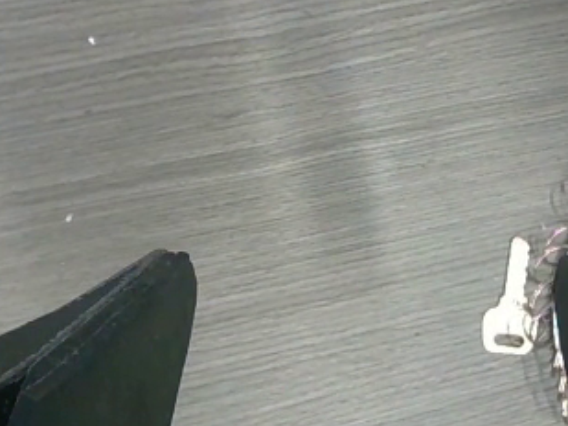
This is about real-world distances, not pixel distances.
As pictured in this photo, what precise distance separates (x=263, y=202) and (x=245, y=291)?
3.8cm

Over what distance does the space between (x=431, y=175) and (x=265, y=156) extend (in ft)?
0.235

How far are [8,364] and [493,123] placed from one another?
0.257m

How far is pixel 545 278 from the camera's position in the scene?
12.41 inches

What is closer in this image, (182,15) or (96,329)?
(96,329)

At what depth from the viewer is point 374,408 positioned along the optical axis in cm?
31.7

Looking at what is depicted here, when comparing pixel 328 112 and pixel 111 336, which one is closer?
pixel 111 336

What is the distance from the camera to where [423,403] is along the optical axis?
1.042 ft

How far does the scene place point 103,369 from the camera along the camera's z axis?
106 mm

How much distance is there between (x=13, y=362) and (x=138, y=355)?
2.9 cm

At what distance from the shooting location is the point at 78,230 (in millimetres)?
307

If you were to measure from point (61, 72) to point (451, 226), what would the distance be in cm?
17.4

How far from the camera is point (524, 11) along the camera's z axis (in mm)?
306

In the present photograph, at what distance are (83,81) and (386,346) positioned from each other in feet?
0.550

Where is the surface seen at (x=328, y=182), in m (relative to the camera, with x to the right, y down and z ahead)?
(0.019, -0.013, 0.309)

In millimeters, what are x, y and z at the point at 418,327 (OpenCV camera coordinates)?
(59, 50, 315)

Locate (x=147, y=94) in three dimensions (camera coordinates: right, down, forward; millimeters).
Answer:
(-55, -49, 304)

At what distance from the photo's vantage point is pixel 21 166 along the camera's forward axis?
30.4 cm

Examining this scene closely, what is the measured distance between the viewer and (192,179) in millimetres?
307

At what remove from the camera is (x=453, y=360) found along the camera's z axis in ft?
1.038

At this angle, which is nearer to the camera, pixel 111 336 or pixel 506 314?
pixel 111 336
